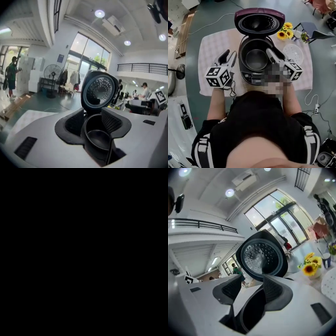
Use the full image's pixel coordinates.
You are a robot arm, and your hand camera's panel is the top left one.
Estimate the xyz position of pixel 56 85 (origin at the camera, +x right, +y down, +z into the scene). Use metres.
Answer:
(-1.566, 0.082, 2.714)

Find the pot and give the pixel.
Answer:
(99, 139)

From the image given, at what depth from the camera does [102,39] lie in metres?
2.97

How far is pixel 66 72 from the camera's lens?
2.56m

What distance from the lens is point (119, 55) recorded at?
404.3 centimetres

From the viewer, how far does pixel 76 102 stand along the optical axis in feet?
7.32

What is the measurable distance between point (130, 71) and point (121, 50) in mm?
2881

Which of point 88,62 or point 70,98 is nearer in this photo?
point 70,98

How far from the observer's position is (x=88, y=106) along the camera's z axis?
0.28 meters

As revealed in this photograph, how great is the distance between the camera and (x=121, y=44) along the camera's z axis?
3.35 m

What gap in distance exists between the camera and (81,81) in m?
3.58

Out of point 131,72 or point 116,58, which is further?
point 116,58

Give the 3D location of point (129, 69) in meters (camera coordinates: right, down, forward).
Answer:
(4.041, -1.352, 3.234)

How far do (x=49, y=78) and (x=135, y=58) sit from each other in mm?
6585

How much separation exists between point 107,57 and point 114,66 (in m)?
1.16

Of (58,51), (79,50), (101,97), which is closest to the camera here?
(101,97)

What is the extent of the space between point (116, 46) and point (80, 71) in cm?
448.1

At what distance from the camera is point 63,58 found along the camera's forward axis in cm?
260.1
